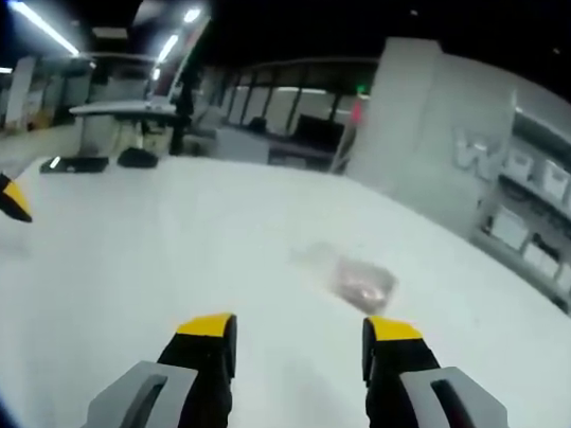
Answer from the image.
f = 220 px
Input: In this picture, how far from the camera is the plain white bench near (152, 259)? Give it in m. Format: JSON
Output: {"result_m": 0.19}
Input: Estimate the distance from the camera to the spot at pixel (119, 206). Give it in m. Format: JSON
Output: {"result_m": 0.25}
Input: How far does the spot at pixel (190, 59) lie from the point of view of this shot? Give it in m. Format: JSON
Output: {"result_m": 0.41}
